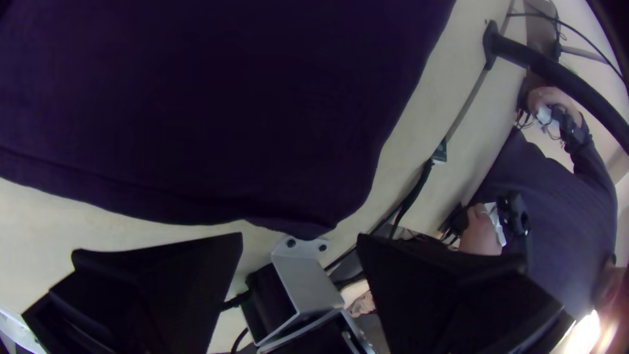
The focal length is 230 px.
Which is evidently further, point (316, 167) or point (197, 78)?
point (316, 167)

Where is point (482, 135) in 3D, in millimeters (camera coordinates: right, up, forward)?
(283, 71, 258)

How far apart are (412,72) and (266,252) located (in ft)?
0.569

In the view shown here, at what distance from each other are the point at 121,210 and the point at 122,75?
0.235ft

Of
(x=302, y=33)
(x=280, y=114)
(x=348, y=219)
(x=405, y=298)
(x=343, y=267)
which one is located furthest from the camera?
(x=343, y=267)

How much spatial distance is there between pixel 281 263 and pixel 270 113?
11.8cm

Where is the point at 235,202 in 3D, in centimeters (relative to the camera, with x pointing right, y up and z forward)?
(-3.7, -1.2, 12.8)

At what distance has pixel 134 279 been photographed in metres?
0.040

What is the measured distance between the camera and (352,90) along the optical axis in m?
0.119

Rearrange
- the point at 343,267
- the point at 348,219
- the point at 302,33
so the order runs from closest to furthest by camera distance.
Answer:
the point at 302,33
the point at 348,219
the point at 343,267

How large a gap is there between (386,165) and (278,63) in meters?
0.123

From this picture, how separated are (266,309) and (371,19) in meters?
0.208

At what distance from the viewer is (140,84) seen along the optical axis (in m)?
0.070

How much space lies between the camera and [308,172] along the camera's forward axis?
0.456 feet

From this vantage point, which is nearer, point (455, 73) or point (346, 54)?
point (346, 54)

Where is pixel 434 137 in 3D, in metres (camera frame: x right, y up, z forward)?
(0.131, 0.042, 0.189)

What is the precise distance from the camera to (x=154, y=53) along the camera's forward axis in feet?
0.218

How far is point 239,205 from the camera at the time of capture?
130 mm

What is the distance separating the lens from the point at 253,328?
156 mm

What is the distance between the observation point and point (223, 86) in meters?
0.089

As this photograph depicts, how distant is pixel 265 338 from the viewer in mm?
146

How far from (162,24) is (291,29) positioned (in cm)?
5.7

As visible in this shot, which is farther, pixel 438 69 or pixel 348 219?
pixel 348 219
